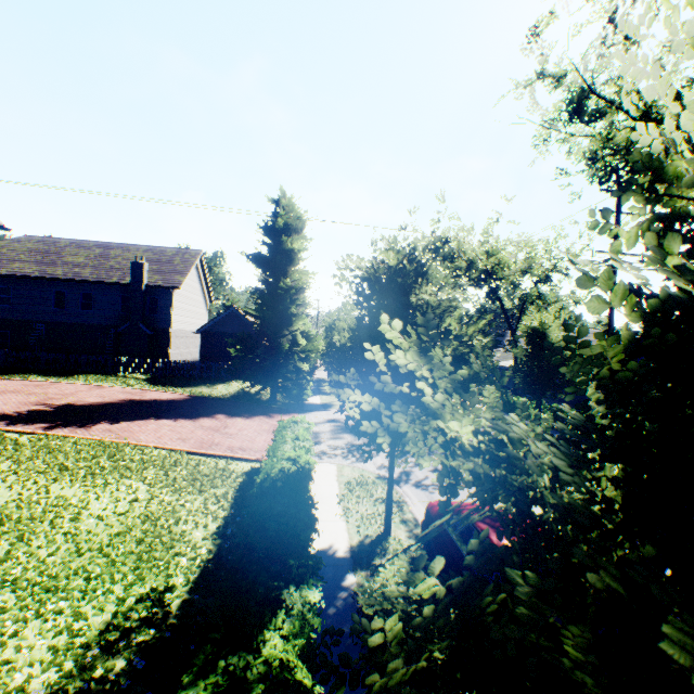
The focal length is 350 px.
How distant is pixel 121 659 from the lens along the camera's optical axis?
4664 millimetres

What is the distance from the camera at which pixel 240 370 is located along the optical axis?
23625mm

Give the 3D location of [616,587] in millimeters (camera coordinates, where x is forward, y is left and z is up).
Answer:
(502, -390, -348)

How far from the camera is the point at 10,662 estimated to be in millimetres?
4355

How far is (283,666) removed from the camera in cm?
295

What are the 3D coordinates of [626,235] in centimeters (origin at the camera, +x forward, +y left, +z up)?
(184, -148, 59)

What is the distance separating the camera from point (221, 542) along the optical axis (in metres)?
7.57

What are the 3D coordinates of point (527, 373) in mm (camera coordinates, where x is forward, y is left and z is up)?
(19594, -10195, -1500)

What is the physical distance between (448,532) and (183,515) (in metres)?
6.08

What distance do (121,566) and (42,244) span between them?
36309 millimetres

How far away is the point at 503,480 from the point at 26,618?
7.41m

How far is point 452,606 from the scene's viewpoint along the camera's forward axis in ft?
3.28

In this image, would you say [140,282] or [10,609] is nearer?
[10,609]

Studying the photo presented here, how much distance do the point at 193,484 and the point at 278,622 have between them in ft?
24.6

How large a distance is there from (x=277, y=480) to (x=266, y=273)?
61.3 ft

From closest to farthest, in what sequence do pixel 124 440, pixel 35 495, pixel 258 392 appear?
1. pixel 35 495
2. pixel 124 440
3. pixel 258 392

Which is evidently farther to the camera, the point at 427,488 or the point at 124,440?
the point at 124,440

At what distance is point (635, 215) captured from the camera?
184 centimetres

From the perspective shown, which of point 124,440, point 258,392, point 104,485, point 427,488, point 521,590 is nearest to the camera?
point 521,590

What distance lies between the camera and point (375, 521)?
8953 millimetres

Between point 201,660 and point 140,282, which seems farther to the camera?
point 140,282

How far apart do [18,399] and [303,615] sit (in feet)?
62.0

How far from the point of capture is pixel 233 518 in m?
8.52
